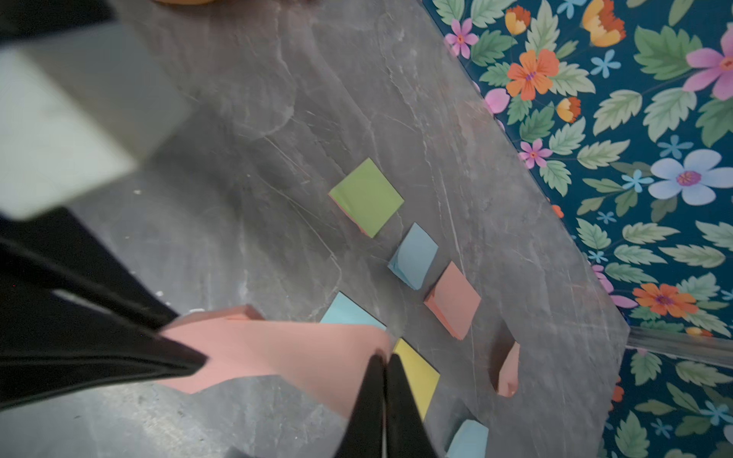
Set the gripper width for the pale green page @ [365, 194]: how wide is it? Answer in inches. No need to be exact. Tell me briefly.

roughly 3 inches

i need the depth for the pale green page @ [365, 194]
Answer in inches. No need to be exact. Tell me briefly.

Close to 13 inches.

